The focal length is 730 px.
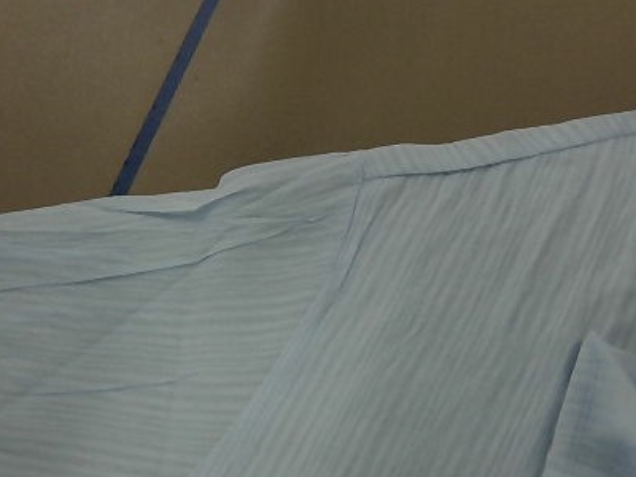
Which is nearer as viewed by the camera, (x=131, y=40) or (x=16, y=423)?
(x=16, y=423)

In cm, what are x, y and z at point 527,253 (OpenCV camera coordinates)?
(8.9, 0.6, 31.0)

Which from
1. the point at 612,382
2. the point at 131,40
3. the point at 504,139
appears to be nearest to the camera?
the point at 612,382

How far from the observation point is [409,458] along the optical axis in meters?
0.29

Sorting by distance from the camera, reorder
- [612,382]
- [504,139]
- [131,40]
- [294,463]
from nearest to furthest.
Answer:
[612,382] < [294,463] < [504,139] < [131,40]

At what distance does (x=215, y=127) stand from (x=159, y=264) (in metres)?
0.08

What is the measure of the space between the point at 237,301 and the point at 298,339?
3.5cm

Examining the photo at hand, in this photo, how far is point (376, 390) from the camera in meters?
0.31

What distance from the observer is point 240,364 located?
1.075 ft

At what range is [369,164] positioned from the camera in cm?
34.2

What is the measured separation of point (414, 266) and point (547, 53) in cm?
12.0

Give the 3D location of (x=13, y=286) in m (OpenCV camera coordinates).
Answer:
(-0.153, 0.024, 0.375)

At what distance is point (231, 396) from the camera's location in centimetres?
32.4

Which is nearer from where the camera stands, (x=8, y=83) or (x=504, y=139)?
(x=504, y=139)

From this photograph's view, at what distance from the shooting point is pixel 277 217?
344 mm

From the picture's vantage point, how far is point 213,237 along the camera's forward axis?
1.151ft

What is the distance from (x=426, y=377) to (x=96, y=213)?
0.611ft

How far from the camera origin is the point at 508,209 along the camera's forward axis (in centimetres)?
31.9

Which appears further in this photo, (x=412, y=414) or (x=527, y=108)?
(x=527, y=108)

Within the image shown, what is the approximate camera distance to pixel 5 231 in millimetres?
387

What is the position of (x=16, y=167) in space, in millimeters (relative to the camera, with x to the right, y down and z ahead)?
(-163, -38, 403)

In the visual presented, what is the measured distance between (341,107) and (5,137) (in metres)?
0.19
